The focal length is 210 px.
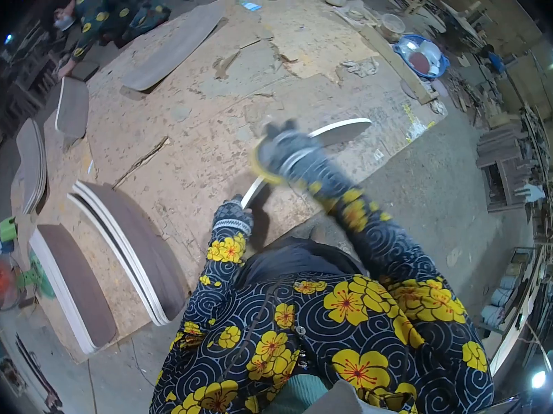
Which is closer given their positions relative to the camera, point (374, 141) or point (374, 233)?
point (374, 233)

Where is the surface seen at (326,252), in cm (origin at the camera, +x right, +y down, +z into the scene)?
(10.8, 10.0, 44.8)

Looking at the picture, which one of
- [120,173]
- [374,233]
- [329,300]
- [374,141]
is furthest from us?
[374,141]

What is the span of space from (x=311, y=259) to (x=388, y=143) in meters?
0.582

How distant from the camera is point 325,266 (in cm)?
38.6

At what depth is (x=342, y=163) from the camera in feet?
2.201

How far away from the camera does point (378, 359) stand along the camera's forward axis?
5.89 inches

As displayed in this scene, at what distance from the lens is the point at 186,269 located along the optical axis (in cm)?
59.6

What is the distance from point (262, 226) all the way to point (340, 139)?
15.21 inches

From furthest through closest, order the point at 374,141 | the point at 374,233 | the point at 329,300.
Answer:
1. the point at 374,141
2. the point at 374,233
3. the point at 329,300

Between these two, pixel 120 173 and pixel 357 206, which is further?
pixel 120 173

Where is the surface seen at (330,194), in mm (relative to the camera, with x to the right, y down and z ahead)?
(85, -20, 329)

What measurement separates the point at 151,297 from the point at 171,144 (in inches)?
18.59

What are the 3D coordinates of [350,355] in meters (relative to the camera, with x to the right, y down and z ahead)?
(0.075, 0.151, 0.168)

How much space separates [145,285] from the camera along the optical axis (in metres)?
0.414

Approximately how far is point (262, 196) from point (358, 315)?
0.475 m

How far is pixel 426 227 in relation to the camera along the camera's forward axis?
1531mm

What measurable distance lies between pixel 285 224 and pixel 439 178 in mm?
1861

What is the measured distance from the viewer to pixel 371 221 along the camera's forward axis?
30.9 cm

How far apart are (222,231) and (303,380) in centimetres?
30.8

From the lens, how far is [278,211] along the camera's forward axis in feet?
2.111

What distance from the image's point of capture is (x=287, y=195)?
25.43 inches
